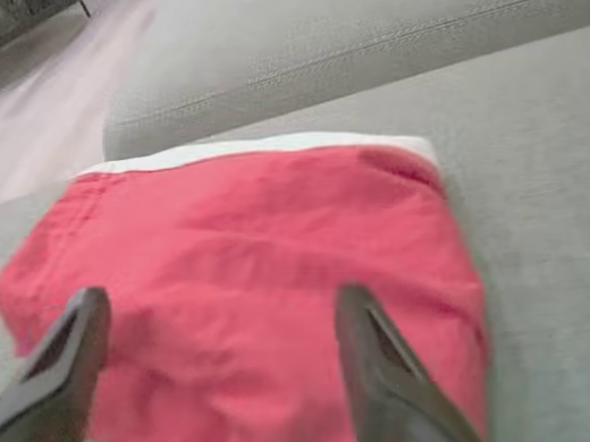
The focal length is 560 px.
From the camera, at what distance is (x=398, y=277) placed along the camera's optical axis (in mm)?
174

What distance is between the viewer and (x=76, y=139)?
4.874 ft

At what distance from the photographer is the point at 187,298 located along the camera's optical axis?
16.1 centimetres

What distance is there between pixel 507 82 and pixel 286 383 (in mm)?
235

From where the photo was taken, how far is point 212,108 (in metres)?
0.553

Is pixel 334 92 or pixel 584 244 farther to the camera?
pixel 334 92

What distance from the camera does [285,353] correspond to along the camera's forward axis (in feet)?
0.485

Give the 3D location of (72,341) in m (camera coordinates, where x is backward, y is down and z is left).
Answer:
(-0.089, 0.020, 0.037)

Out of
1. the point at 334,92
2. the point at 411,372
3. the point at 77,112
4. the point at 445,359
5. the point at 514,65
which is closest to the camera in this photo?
the point at 411,372

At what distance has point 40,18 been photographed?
8.435 ft

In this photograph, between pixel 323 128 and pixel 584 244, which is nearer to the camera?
pixel 584 244

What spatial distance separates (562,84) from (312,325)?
0.685 feet

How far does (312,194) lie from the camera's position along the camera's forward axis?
8.28 inches

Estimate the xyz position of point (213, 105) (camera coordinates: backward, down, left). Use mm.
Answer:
(-553, -113, 81)

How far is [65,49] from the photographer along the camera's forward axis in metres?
2.215

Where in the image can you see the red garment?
(234,231)

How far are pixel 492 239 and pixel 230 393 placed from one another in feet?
0.422

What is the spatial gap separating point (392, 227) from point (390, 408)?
0.404ft
